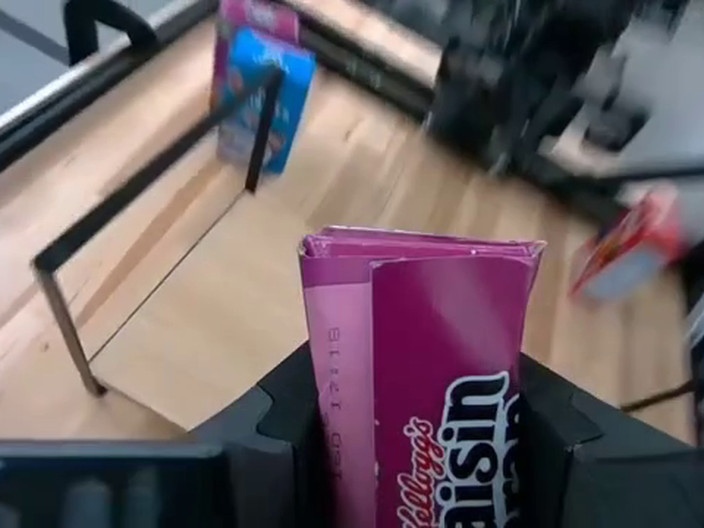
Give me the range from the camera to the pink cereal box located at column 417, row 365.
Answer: about 6.7 centimetres
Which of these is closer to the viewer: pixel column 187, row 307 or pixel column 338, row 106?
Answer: pixel column 187, row 307
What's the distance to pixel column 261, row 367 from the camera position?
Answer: about 35.4 centimetres
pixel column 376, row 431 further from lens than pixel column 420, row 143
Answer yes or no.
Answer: no
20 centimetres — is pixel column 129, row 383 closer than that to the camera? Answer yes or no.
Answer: no
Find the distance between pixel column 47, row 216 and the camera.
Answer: about 40.9 centimetres
